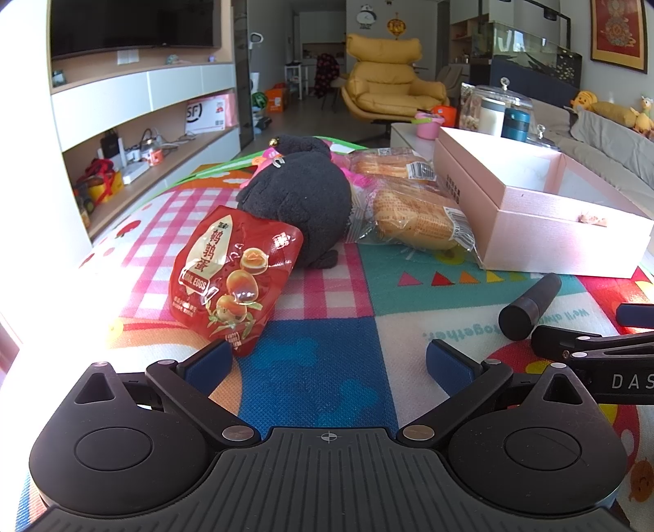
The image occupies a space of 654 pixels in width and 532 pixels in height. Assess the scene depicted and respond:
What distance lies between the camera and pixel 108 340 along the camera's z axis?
148 millimetres

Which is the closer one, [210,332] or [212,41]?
[210,332]

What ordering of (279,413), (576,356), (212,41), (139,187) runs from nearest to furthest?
(576,356) < (279,413) < (139,187) < (212,41)

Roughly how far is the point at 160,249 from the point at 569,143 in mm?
2030

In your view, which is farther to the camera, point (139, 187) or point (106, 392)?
point (139, 187)

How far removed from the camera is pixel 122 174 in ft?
3.747

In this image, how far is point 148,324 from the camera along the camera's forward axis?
0.162 m

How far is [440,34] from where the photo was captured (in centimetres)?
396.3

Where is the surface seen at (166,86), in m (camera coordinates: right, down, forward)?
(-0.774, -0.883, 1.131)

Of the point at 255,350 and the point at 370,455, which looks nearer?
the point at 370,455

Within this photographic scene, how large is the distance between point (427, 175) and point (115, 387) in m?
0.304

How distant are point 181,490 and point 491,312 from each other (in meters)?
0.190

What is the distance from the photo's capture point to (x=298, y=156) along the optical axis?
0.192m

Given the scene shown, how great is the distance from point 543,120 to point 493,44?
716mm

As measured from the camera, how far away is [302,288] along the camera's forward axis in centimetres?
19.5

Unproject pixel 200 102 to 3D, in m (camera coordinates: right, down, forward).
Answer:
(-0.910, -1.190, 1.815)

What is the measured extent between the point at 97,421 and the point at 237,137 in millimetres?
2449

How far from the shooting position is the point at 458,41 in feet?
11.482

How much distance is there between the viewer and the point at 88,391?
0.217 feet

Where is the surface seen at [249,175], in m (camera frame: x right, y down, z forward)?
(-0.095, -0.114, 0.353)

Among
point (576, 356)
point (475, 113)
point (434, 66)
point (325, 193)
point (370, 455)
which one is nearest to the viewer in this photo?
point (370, 455)

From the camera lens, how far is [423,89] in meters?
1.915

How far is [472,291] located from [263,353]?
0.140 metres
